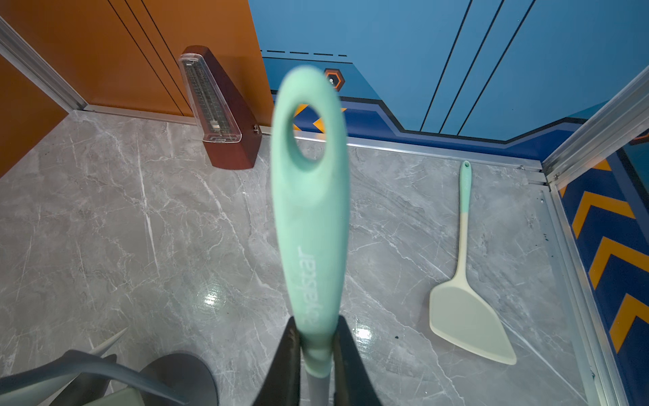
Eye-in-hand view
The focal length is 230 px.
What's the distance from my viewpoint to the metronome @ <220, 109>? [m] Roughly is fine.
0.39 m
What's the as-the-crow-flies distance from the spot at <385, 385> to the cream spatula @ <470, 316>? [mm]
144 mm
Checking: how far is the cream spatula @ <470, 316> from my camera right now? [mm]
313 mm
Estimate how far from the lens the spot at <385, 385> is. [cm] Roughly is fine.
29 cm
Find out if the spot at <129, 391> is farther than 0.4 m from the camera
no
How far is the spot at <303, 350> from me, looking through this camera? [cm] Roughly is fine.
8 cm
